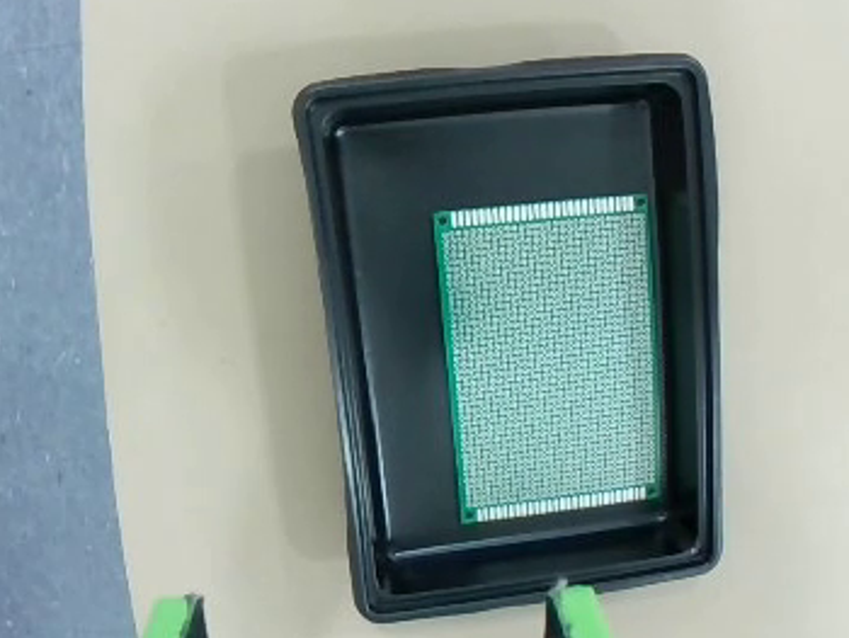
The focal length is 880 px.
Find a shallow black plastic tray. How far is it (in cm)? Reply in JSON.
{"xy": [401, 146], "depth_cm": 29.8}
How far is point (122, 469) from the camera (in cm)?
32.7
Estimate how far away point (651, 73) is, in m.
0.269
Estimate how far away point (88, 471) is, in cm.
124.5
